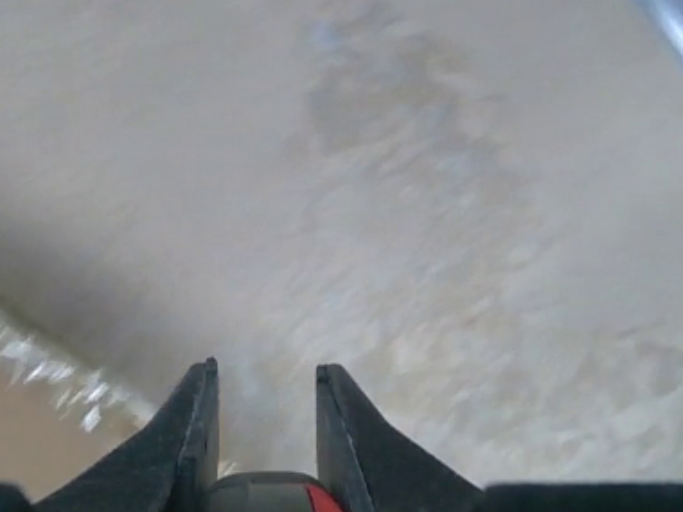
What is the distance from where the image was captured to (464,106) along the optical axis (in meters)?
0.400

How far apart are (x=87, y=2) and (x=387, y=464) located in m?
0.377

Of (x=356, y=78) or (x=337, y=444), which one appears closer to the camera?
(x=337, y=444)

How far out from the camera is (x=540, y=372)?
1.203ft

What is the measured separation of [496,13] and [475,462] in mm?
229

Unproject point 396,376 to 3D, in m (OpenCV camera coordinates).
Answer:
(0.024, 0.055, 0.362)

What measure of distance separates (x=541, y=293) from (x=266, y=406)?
0.457 feet

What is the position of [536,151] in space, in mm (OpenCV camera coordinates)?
(96, -52, 396)

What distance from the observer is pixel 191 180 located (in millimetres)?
380

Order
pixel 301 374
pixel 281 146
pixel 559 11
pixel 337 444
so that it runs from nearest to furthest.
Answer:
pixel 337 444 → pixel 301 374 → pixel 281 146 → pixel 559 11

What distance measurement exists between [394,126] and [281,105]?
0.191 ft

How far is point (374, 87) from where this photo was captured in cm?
39.9

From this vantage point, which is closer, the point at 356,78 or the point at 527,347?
the point at 527,347

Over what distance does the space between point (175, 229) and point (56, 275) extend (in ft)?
0.198

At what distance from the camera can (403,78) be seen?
402 mm

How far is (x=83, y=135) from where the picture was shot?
383 millimetres

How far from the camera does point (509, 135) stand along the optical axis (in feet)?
1.301

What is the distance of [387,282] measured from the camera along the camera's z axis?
373 mm

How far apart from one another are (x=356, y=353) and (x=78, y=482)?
0.928 ft

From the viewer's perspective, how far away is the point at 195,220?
0.375 metres

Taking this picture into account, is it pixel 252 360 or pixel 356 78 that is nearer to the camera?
pixel 252 360

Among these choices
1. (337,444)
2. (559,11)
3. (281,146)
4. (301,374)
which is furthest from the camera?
(559,11)

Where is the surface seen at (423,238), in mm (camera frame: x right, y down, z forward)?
(39, -9, 380)
